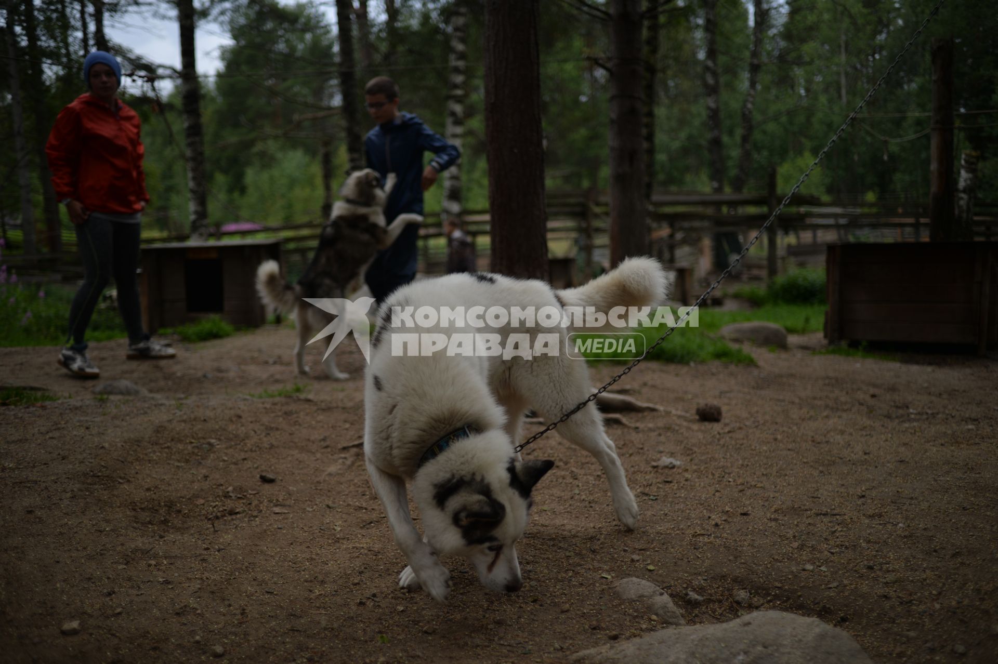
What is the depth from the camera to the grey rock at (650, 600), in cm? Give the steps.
Edge pixels: (615, 582), (685, 622)
Actual span across the view ≈ 31.0 cm
Apparent span = √((685 - 615)² + (622 - 582)²) = 81 px
Focal length ≈ 630 px
Depth = focal length · actual span / apparent span = 630 · 31.0 / 81 = 241.1 cm
